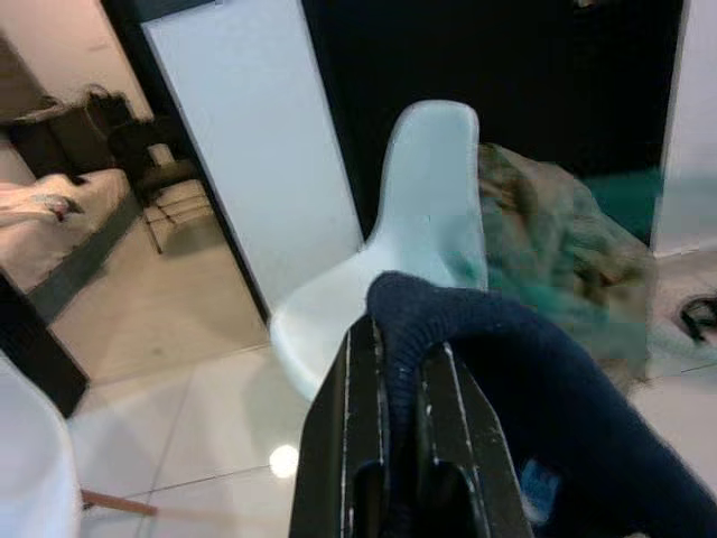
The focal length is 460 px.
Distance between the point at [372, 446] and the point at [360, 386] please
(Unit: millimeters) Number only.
11
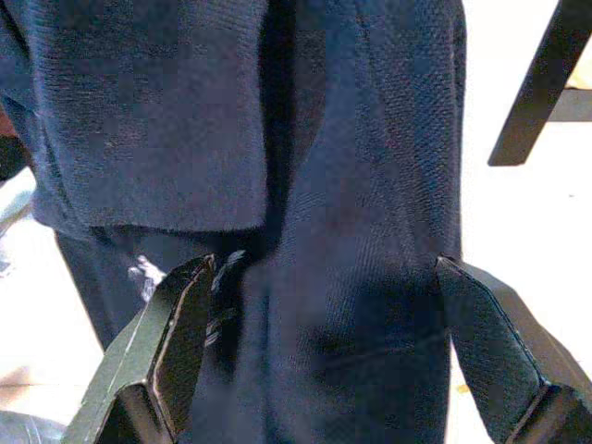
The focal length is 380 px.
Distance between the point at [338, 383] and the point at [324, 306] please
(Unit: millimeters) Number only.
28
